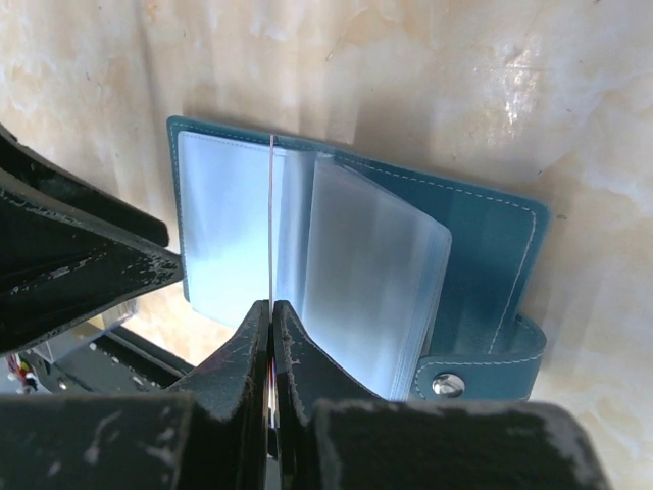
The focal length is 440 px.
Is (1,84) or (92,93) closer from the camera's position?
(92,93)

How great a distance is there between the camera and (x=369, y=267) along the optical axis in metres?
0.158

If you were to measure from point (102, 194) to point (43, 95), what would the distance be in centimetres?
13.1

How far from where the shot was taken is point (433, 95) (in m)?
0.143

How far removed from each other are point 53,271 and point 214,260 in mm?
69

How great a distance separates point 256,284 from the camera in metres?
0.199

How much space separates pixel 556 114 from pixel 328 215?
77 mm

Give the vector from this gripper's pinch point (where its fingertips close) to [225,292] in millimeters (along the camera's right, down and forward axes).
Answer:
(-31, 1, 62)

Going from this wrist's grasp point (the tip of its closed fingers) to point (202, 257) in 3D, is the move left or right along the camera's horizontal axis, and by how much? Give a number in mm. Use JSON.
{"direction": "left", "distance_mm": 42}

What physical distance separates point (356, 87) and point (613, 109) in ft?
0.248

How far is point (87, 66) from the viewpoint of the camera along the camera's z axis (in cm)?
23.5

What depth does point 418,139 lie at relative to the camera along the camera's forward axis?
0.496ft

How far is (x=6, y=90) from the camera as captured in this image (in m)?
0.296

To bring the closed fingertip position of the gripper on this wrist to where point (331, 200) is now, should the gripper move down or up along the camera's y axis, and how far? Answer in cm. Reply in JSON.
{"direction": "up", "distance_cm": 3.8}

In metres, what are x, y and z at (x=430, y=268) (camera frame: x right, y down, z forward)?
(0.033, 0.008, 0.144)

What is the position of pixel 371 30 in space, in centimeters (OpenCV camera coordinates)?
(1.5, -7.0, 14.6)

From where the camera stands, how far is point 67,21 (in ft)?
0.756

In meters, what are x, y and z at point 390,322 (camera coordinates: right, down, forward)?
(0.022, 0.027, 0.157)

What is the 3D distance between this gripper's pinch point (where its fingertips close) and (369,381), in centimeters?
5.0

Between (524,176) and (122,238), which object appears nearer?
(524,176)

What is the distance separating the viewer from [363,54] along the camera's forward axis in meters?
0.151

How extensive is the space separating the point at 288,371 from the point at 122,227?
154mm

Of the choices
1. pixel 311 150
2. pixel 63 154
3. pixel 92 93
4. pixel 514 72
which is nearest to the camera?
pixel 514 72

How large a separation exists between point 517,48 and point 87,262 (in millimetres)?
167

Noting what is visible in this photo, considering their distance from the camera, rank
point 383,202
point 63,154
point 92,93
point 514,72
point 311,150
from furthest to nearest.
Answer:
point 63,154 > point 92,93 > point 311,150 > point 383,202 > point 514,72

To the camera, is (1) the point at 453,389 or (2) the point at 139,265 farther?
(2) the point at 139,265

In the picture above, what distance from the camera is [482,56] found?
0.132 m
